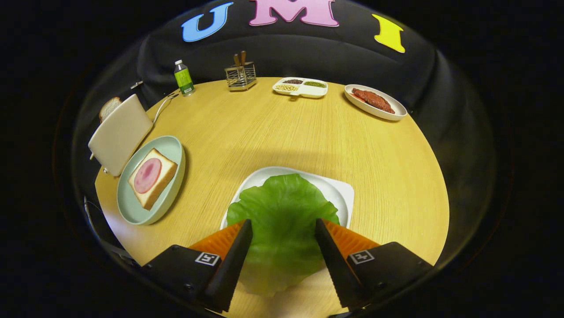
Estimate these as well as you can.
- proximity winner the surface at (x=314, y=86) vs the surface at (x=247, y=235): the surface at (x=247, y=235)
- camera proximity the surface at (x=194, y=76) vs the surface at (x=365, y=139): the surface at (x=365, y=139)
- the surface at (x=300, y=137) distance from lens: 0.249 m
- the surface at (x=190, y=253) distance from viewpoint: 0.061 m
